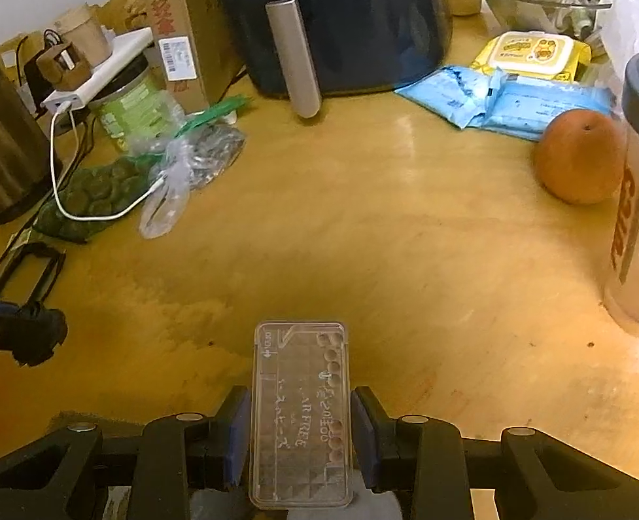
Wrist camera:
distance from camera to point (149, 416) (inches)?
13.7 in
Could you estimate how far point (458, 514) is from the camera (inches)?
2.4 in
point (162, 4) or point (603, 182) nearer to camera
point (603, 182)
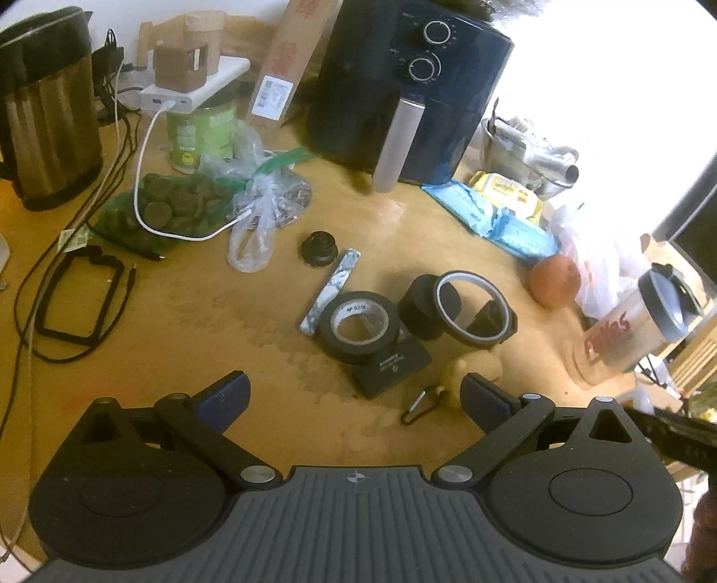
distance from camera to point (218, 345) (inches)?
11.0 in
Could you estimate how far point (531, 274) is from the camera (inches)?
17.1 in
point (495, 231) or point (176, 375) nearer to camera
point (176, 375)
